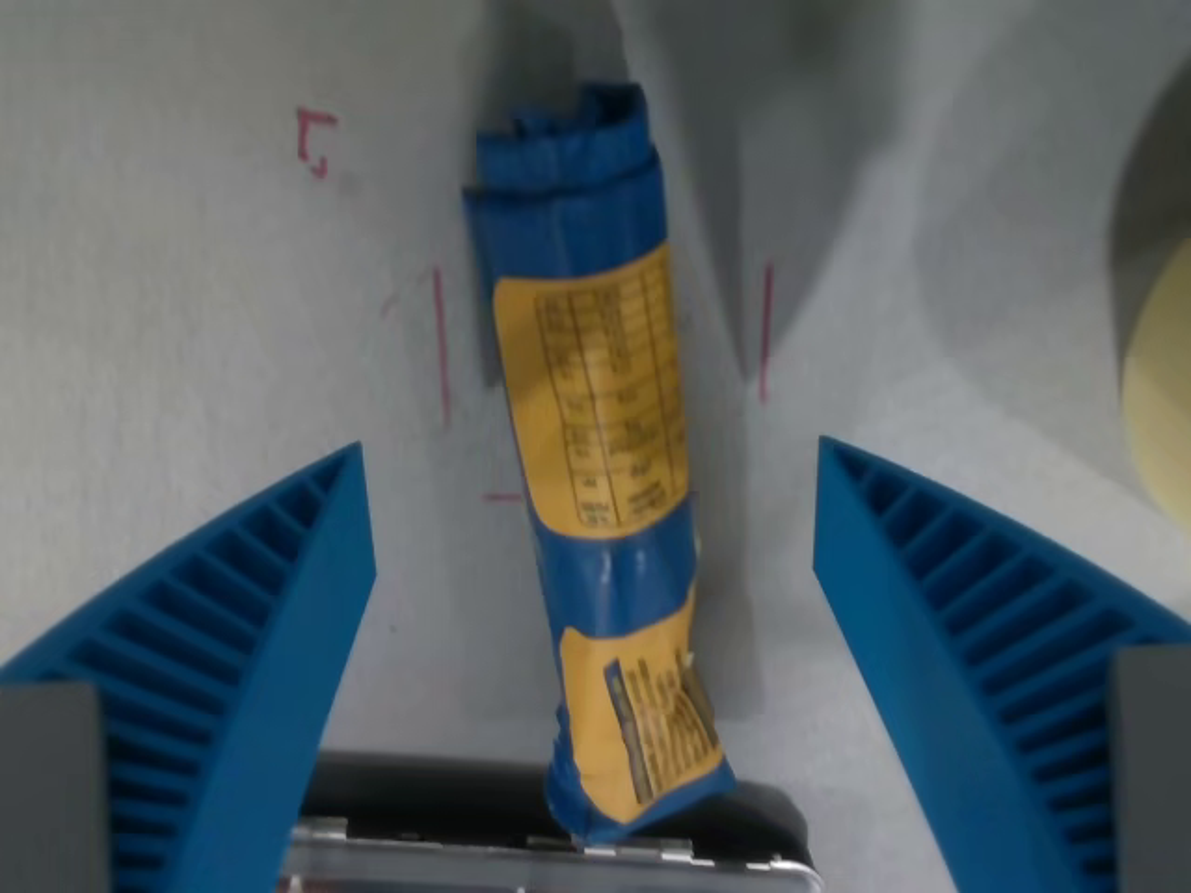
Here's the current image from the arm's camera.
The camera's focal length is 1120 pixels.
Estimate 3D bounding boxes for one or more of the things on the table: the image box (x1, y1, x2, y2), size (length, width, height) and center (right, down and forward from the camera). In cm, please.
blue and yellow wrapper: [465, 86, 735, 841]; [14.9, 3.6, 3.6]; [0.2, 0.9, 21.8] cm

